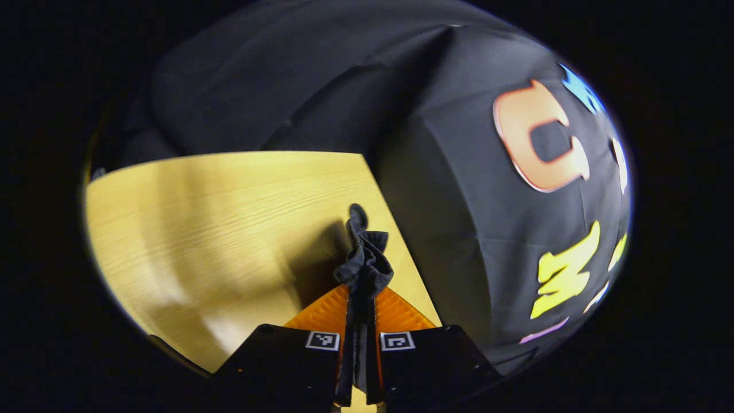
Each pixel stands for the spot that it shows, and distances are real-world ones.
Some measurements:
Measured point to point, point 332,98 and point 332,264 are 0.465 meters apart.
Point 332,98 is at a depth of 0.407 meters.
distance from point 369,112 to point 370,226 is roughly 0.324 meters
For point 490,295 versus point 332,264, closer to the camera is point 332,264.
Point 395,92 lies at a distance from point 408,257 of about 0.478 meters.
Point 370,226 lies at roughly 0.355 meters from the camera.
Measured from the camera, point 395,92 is 0.359 meters away.
